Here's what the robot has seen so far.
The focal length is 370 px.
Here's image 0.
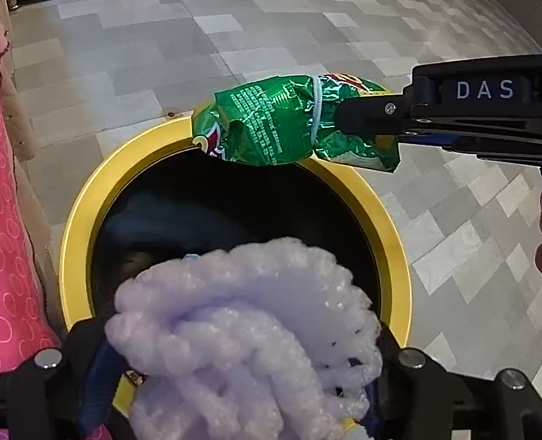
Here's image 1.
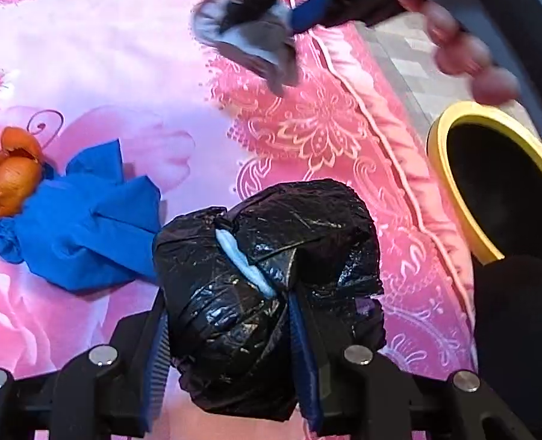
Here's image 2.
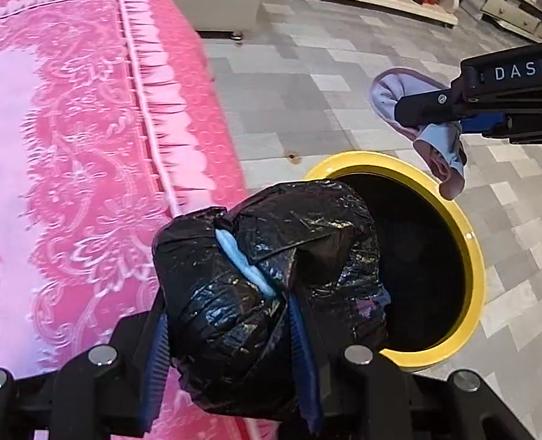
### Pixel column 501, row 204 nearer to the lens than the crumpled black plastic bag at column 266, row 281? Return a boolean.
false

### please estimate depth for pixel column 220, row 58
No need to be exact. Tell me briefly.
Looks like 126 centimetres.

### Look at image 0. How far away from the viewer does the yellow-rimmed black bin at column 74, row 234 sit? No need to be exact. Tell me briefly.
Maybe 22 centimetres.

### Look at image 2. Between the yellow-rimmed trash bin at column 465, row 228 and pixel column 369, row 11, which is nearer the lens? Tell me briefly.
The yellow-rimmed trash bin at column 465, row 228 is closer to the camera.

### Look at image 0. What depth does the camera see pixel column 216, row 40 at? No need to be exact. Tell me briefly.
Close to 106 centimetres.

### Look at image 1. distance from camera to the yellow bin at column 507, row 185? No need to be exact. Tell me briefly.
The depth is 50 centimetres.

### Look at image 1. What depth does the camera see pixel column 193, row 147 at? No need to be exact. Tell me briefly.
Maybe 25 centimetres.

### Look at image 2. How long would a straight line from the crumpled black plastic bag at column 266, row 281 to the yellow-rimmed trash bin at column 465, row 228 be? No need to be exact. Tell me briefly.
~43 centimetres

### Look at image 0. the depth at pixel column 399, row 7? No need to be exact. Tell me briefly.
174 centimetres.

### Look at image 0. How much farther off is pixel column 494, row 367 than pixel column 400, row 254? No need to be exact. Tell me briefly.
The gap is 57 centimetres.

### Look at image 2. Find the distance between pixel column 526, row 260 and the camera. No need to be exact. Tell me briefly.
113 centimetres.

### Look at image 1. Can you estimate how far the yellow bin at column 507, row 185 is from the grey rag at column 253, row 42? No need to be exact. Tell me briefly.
Approximately 50 centimetres.

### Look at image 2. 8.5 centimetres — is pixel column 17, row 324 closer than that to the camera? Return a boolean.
false

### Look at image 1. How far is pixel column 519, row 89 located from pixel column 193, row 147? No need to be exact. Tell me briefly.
Approximately 21 centimetres.

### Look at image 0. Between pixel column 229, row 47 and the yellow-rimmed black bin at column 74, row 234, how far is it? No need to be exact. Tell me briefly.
Close to 101 centimetres.

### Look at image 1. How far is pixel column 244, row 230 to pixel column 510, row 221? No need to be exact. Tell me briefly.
Around 56 centimetres, point to point.

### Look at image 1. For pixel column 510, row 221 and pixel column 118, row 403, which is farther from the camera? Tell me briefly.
That's pixel column 510, row 221.

